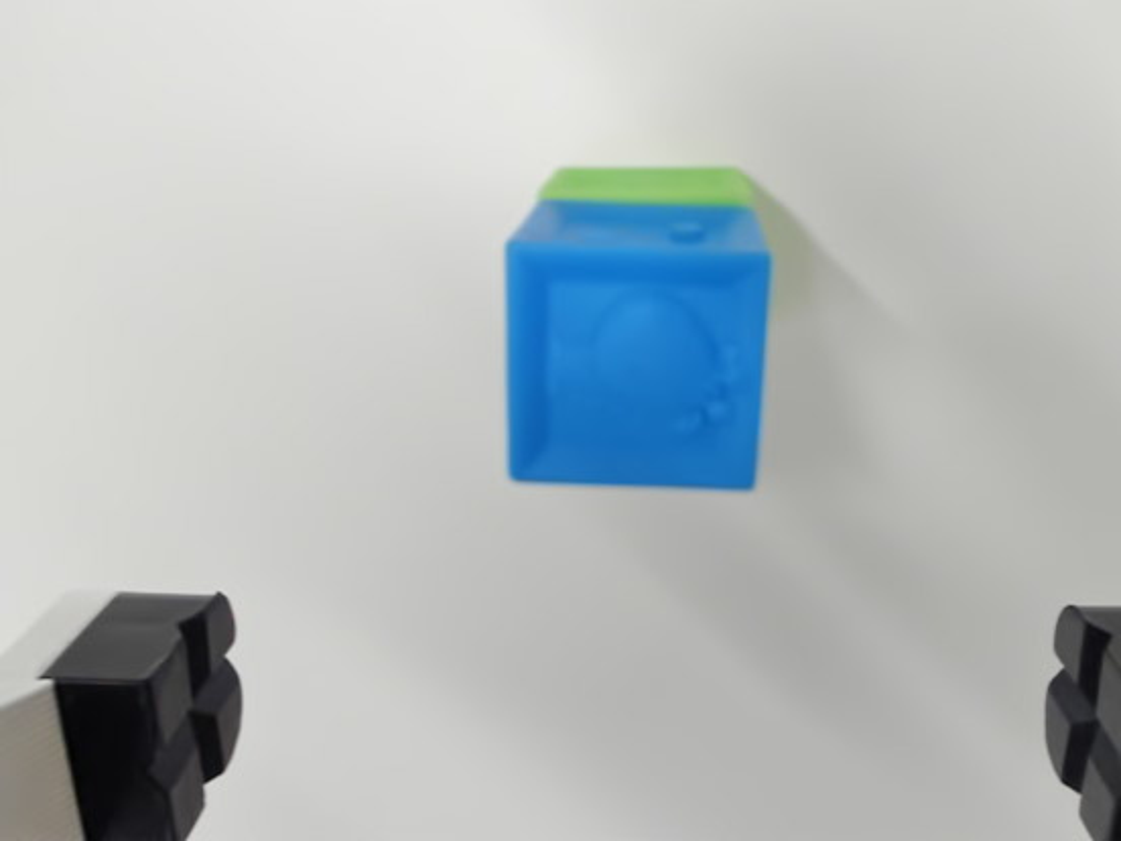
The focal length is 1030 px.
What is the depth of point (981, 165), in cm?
30.3
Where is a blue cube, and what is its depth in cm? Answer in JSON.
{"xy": [638, 301], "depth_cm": 21.2}
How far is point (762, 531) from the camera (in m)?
0.337
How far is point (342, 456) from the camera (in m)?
0.329
